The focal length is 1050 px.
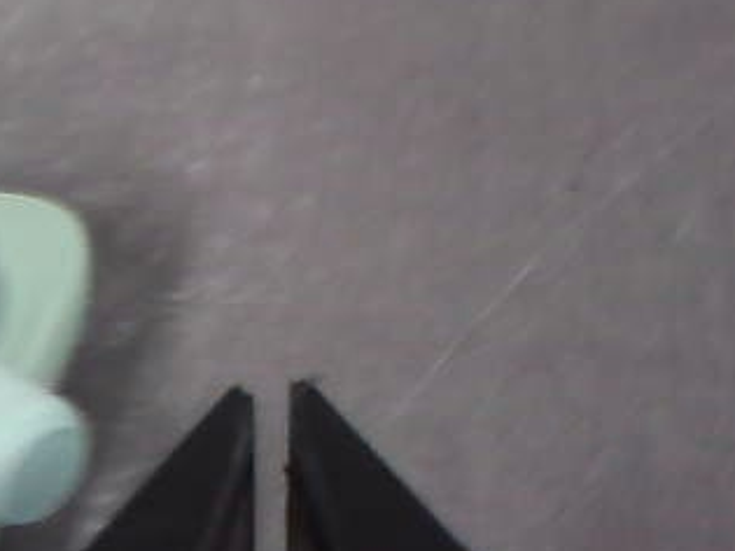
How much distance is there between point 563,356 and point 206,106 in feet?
0.808

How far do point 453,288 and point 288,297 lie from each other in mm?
71

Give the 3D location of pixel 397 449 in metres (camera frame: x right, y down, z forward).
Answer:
(0.010, 0.063, 0.392)

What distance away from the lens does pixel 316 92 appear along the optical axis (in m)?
0.574

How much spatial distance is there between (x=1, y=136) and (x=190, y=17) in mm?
155

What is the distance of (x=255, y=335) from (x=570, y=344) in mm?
126

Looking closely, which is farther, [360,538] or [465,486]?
[465,486]

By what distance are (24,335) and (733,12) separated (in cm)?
46.7

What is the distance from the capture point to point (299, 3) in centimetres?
65.3

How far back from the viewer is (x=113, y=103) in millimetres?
567

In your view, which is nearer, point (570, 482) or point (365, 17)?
point (570, 482)

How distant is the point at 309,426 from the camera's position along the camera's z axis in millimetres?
111

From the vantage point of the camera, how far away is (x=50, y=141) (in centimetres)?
53.9

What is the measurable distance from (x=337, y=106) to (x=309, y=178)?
6.7cm

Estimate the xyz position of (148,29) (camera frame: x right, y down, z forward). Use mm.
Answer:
(-135, -152, 629)

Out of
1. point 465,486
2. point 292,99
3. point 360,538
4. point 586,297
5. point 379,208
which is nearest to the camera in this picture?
point 360,538

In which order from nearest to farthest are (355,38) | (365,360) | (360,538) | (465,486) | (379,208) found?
(360,538) → (465,486) → (365,360) → (379,208) → (355,38)

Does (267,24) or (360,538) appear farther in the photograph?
(267,24)

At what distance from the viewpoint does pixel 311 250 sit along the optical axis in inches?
18.61

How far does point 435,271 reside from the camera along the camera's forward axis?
0.464 metres

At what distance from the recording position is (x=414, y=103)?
22.24 inches

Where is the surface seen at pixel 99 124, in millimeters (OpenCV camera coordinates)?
(-144, -80, 551)

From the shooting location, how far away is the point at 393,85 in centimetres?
58.0
